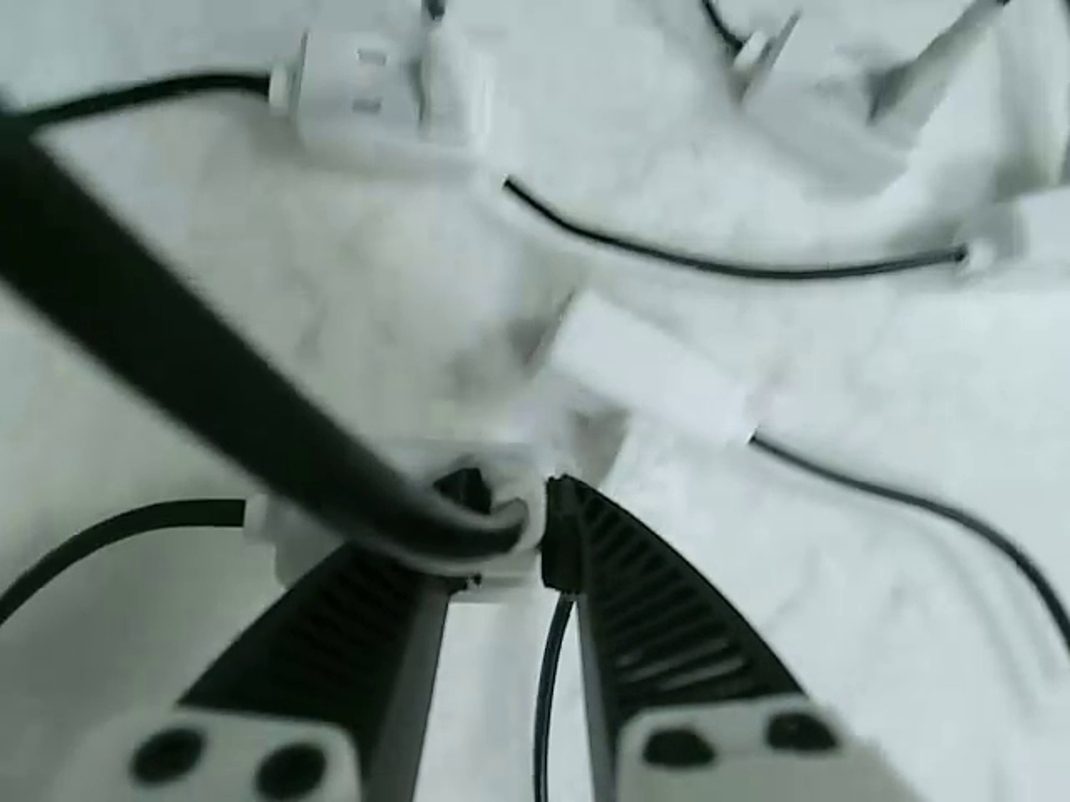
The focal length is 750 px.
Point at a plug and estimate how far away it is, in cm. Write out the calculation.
Position in the image: (373, 101)
Edge pixels: (270, 98), (490, 98)
Size in the image = 490 - 270 = 220 px
Physical size: about 5.5 cm
Depth = focal length * physical size / size in the image = 750 * 5.5 / 220 = 18.8 cm
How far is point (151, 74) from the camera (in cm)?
19.3
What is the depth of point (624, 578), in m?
0.108
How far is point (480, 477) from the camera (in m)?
0.132
